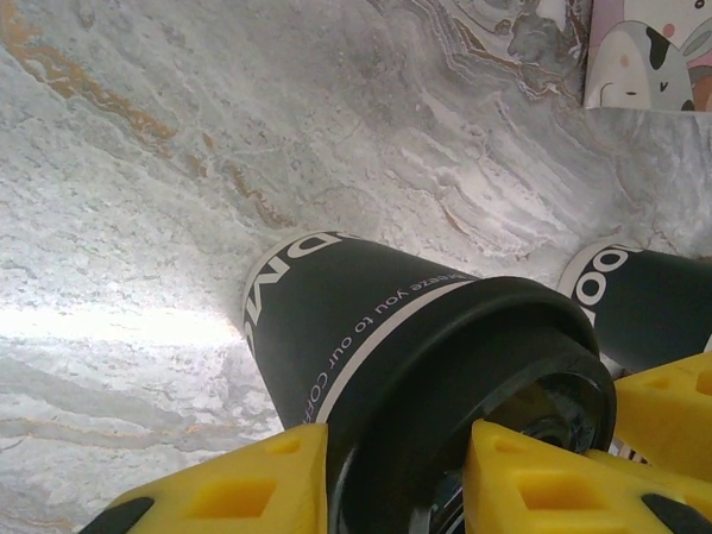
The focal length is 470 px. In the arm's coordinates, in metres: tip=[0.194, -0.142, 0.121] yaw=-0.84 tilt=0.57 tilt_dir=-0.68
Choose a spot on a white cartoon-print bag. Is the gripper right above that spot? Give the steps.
White cartoon-print bag: at (669, 48)
Where the gripper would land: (392, 449)
Error right in the image ≈ 0.184 m
Error up in the image ≈ 0.086 m
Image right, in the arm's axes = (cos(yaw), sin(yaw)) = (cos(-0.84), sin(-0.84)) = (0.667, -0.745)
Image up, in the arm's axes = (-sin(yaw), cos(yaw)) = (0.745, 0.667)
Move = error right × image right + error up × image up = 0.184 × (0.667, -0.745) + 0.086 × (0.745, 0.667) = (0.187, -0.080) m
New position = tip + move = (0.194, -0.142) + (0.187, -0.080) = (0.381, -0.222) m
Distance to move = √(0.187² + (-0.080)²) = 0.203 m
Lined up (within 0.02 m)? 0.203 ≥ 0.02, so no
